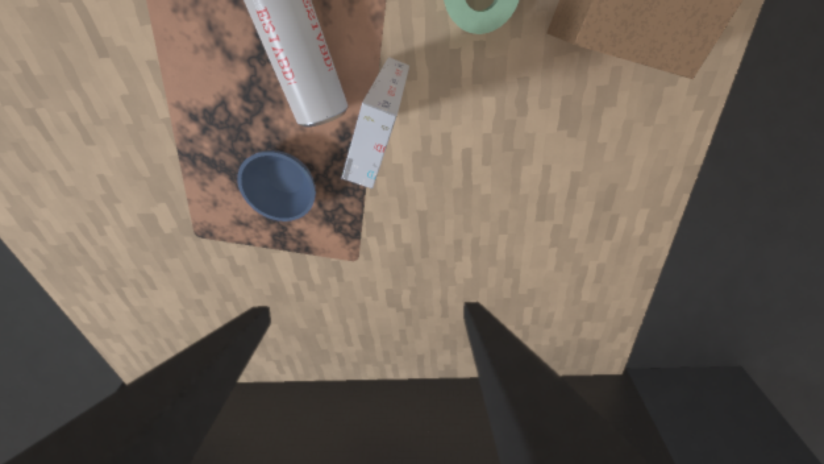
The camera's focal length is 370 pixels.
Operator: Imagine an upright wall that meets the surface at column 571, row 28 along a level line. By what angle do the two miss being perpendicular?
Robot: 90 deg.
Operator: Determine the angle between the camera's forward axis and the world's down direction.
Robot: 34 deg.
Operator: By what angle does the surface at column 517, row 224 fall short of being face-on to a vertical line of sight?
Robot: 0 deg.
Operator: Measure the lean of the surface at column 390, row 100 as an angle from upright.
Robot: 0 deg.
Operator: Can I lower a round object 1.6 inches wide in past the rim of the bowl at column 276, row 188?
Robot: Yes.
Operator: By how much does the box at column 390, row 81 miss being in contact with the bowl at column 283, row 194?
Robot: 3.6 inches.
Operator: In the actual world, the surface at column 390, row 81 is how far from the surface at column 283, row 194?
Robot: 8.8 inches.
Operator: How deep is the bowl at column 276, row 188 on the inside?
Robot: 1.2 inches.
